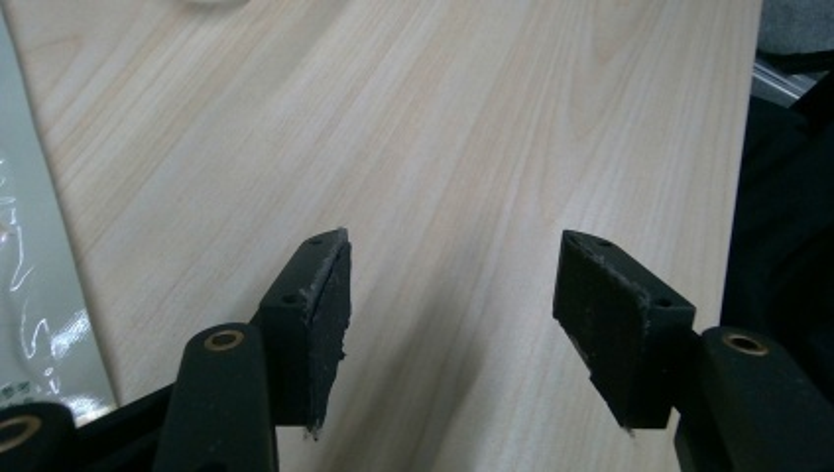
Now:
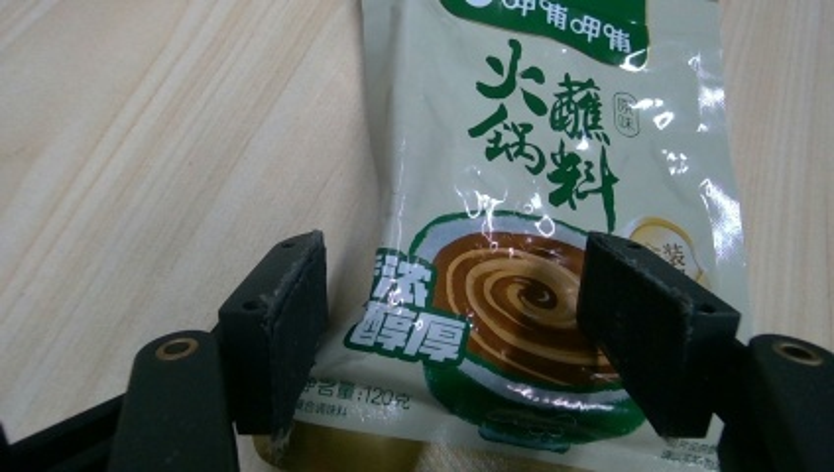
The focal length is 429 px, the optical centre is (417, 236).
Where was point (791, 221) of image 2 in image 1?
hidden
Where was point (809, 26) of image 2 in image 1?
[690, 132]
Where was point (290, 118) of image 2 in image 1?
[148, 214]
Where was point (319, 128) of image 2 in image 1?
[178, 225]
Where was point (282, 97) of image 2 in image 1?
[143, 190]
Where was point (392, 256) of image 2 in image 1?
hidden
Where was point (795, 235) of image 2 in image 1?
hidden
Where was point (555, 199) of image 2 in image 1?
moved
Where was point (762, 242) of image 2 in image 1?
hidden
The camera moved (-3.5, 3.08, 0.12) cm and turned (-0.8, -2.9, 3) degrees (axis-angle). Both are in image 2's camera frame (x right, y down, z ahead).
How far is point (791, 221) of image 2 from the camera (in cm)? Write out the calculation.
Match in image 1: hidden, so can't triangulate
Estimated depth ≈ 13.6 cm
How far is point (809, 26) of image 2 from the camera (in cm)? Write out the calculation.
Match in image 1: (690, 132)
Lens distortion: small
Without the rotation = (690, 132) rotated by (0.8, 2.9, -3) degrees = (716, 107)
Disparity in x = 716 − 809 = -93 px
Pixels from centre = 716 − 417 = 299 px
Depth = (focal length × move right − pixels from centre × move ahead) / disparity = (429 × (-3.5) − 299 × 0.12) / (-93) = (-1501.5 − 35.88) / (-93) = -1537.38 / (-93) = 16.5 cm
